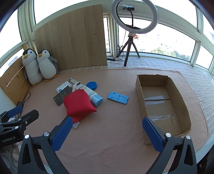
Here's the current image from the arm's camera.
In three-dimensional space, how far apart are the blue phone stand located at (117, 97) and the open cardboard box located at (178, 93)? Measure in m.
0.253 metres
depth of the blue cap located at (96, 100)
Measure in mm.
294 millimetres
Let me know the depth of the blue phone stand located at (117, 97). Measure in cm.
31.9 centimetres
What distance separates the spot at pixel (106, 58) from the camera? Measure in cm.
47.5 centimetres
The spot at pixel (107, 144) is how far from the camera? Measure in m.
0.214 metres
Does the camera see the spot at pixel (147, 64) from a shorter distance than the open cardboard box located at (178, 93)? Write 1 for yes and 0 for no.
0
